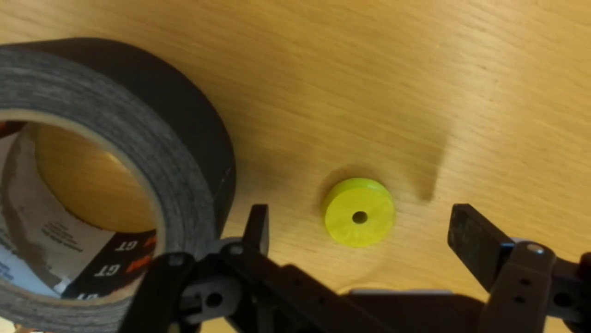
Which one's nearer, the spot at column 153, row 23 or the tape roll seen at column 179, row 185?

tape roll seen at column 179, row 185

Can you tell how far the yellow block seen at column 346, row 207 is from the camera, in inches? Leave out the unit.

6.5

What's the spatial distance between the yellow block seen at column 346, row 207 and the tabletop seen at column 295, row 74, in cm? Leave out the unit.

6.8

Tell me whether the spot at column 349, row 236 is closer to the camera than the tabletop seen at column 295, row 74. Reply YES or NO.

NO

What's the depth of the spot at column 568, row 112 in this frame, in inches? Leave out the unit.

6.1

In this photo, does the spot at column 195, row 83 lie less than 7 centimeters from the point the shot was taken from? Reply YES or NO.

NO

